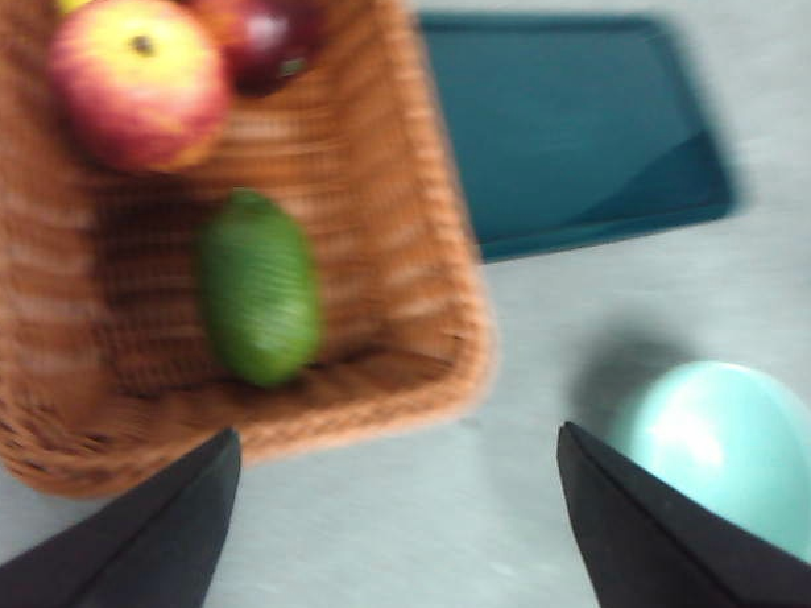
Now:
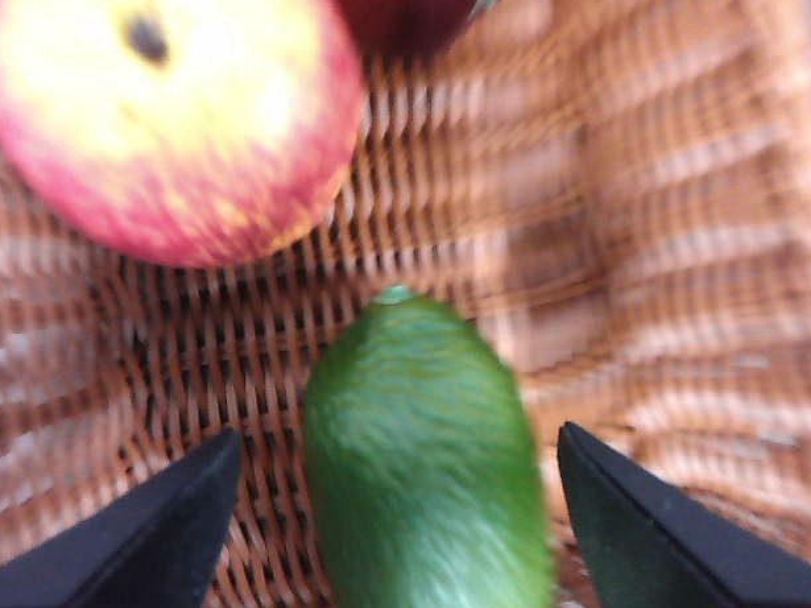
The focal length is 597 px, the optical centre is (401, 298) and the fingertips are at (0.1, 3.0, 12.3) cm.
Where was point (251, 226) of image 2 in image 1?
[174, 135]
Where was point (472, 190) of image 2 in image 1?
[285, 170]
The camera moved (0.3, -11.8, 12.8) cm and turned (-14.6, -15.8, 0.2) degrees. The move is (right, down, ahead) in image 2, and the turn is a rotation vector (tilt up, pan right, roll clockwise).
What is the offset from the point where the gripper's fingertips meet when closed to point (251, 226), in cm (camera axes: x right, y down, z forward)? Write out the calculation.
Same point in image 1: (174, 135)
Lens distortion: small
With the camera's turn undone = (174, 135) rotated by (14.6, 15.8, -0.2) degrees = (335, -27)
Parallax in y = -27 − 226 = -253 px
Pixels from centre = -27 − 298 = -325 px
Depth = (focal length × move down − pixels from centre × move ahead) / parallax = (597 × (-11.8) − (-325) × 12.8) / (-253) = (-7044.6 − (-4160)) / (-253) = -2884.6 / (-253) = 11.4 cm
Right of the camera = (x − centre x) × depth / focal length = (251 − 401) × 11.4 / 597 = -2.9 cm
Down from the camera = (y − centre y) × depth / focal length = (226 − 298) × 11.4 / 597 = -1.4 cm
Offset = (right, down, depth) − fingertips = (-2.9, -1.4, 11.4) − (0.1, 3.0, 12.3) = (-3.0, -4.4, -0.9) cm
Is that point where the fingertips would close? no
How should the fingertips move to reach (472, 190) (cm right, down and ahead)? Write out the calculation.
Same point in image 1: (285, 170)
Lens distortion: small
With the camera's turn undone = (285, 170) rotated by (14.6, 15.8, -0.2) degrees = (448, 1)
Parallax in y = 1 − 190 = -189 px
Pixels from centre = 1 − 298 = -297 px
Depth = (focal length × move down − pixels from centre × move ahead) / parallax = (597 × (-11.8) − (-297) × 12.8) / (-189) = (-7044.6 − (-3801.6)) / (-189) = -3243 / (-189) = 17.2 cm
Right of the camera = (x − centre x) × depth / focal length = (472 − 401) × 17.2 / 597 = 2.0 cm
Down from the camera = (y − centre y) × depth / focal length = (190 − 298) × 17.2 / 597 = -3.1 cm
Offset = (right, down, depth) − fingertips = (2.0, -3.1, 17.2) − (0.1, 3.0, 12.3) = (1.9, -6.1, 4.9) cm
Is that point where the fingertips would close? no
